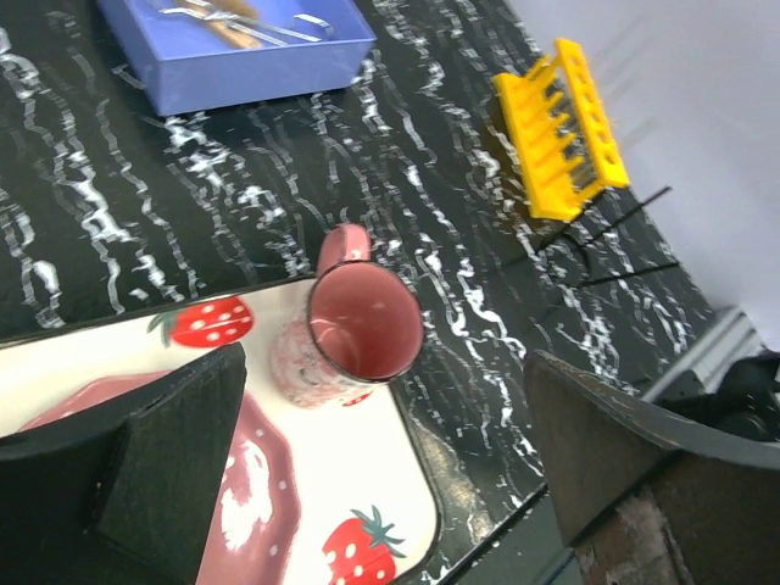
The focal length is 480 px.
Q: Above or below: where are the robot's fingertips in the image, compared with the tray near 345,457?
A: Above.
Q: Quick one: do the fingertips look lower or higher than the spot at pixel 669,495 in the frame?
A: Higher.
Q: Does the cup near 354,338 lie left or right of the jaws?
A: Left.
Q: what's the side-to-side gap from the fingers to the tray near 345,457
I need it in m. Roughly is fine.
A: Left: 0.04 metres.
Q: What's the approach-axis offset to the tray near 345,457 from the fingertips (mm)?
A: Approx. 73 millimetres.
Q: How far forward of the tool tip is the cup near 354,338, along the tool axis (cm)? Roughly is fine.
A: Approx. 16 centimetres.
